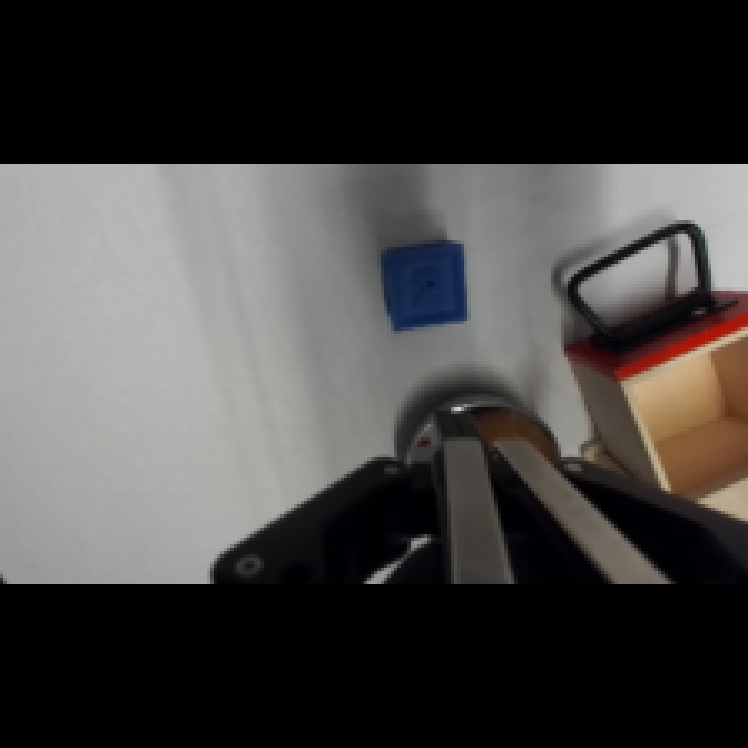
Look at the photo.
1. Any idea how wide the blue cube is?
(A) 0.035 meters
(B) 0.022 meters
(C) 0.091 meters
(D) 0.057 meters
D
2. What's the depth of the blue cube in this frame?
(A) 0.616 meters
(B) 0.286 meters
B
